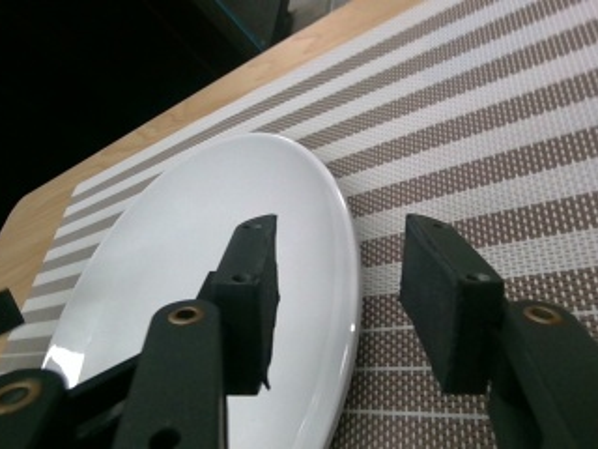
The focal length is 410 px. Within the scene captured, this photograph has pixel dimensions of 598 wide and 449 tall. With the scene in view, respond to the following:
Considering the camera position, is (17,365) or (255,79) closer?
(255,79)

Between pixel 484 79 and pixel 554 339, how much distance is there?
0.128 meters

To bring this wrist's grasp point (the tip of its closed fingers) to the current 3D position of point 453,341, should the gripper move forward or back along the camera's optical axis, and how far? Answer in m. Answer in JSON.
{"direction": "back", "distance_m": 0.046}

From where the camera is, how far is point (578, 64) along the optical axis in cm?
13.4

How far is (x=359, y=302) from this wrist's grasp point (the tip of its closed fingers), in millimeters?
22

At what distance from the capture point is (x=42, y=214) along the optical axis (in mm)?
428

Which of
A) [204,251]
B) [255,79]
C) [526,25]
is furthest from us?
[255,79]

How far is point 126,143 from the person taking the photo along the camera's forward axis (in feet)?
1.220

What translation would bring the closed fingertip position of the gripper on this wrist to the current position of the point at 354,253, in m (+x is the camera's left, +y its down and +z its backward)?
(-0.007, 0.003, -0.019)

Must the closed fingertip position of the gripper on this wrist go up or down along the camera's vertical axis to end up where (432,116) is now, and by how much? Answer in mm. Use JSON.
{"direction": "up", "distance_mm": 50}

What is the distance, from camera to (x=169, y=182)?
0.241 m

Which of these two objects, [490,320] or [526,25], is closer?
[490,320]

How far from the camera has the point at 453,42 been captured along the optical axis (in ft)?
0.575

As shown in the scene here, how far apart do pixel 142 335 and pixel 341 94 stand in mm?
162

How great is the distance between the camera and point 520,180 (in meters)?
0.128

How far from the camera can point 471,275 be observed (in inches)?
2.53

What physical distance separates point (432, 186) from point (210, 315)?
0.354 ft

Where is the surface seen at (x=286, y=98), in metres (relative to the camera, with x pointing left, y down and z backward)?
(0.007, -0.074, -0.238)

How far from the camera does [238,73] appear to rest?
0.293m

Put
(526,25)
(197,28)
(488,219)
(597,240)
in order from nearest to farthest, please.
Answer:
(597,240) < (488,219) < (526,25) < (197,28)

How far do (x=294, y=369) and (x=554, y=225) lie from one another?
0.318 ft

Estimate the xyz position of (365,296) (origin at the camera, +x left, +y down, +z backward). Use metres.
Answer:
(-0.024, 0.026, -0.145)

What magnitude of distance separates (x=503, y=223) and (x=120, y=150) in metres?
0.339

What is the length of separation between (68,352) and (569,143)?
258mm

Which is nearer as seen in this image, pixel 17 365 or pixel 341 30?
pixel 341 30

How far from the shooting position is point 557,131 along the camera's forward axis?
128 mm

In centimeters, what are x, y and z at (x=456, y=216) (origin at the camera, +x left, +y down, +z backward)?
(-5.4, -0.3, -13.7)
